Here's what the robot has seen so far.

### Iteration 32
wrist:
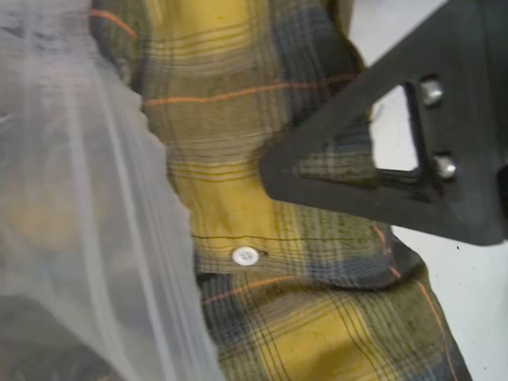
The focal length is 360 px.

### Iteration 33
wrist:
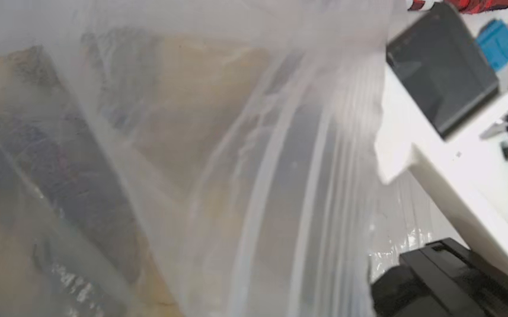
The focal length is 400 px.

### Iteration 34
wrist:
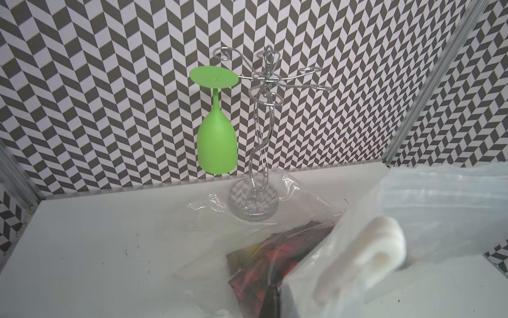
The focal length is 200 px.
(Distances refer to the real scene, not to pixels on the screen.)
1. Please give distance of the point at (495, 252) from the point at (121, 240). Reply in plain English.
I'd say 103.7 centimeters.
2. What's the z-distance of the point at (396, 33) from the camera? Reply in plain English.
I'd estimate 54.5 centimeters.
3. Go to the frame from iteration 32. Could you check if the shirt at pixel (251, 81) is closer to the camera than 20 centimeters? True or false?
true
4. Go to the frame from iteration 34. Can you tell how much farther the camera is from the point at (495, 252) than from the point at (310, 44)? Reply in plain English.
By about 7.8 centimeters.
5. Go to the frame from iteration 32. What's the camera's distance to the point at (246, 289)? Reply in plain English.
It's roughly 14.6 centimeters from the lens.
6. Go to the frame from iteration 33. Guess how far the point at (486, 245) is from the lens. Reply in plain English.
Around 11.0 centimeters.
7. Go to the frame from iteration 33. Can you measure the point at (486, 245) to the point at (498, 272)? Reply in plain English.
The distance is about 1.1 centimeters.
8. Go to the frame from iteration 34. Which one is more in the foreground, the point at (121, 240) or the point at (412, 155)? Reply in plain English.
The point at (121, 240) is closer.
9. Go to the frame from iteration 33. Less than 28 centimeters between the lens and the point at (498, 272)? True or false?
true
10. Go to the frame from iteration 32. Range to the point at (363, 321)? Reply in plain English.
It's roughly 13.4 centimeters from the lens.
